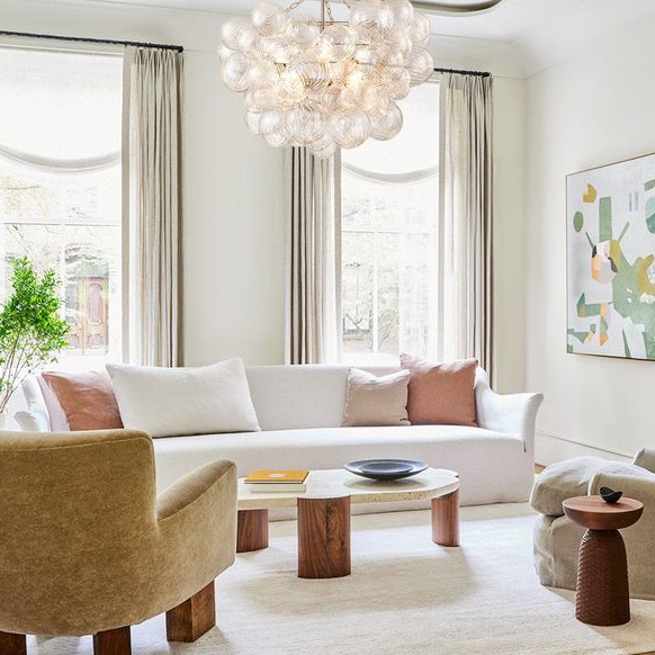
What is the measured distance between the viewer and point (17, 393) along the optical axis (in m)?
5.32

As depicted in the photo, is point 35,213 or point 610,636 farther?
point 35,213

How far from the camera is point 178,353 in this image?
5.60 meters

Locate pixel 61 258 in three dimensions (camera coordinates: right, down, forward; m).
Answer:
(-1.74, -0.45, 5.66)

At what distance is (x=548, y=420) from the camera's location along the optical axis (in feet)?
20.0

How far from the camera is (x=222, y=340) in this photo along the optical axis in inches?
229

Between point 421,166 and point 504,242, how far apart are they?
2.79ft

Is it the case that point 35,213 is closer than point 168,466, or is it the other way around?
point 168,466

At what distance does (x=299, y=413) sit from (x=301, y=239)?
125 centimetres

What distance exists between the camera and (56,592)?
2.44 meters

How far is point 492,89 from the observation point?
20.7ft

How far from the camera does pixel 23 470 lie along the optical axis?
2.37m

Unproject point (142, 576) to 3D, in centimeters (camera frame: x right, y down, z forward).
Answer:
(-53, 72, 252)

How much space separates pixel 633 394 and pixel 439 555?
1964 millimetres

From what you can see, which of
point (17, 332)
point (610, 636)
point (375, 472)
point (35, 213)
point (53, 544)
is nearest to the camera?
point (53, 544)

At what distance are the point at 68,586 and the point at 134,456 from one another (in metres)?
0.41

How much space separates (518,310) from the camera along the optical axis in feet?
21.2

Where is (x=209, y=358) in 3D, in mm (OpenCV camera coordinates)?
(-785, 206, 5796)

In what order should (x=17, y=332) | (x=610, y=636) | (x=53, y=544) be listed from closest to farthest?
(x=53, y=544)
(x=610, y=636)
(x=17, y=332)

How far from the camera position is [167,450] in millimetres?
4424

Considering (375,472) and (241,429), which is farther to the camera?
(241,429)

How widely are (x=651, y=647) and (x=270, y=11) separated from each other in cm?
281

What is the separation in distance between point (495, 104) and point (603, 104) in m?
1.06
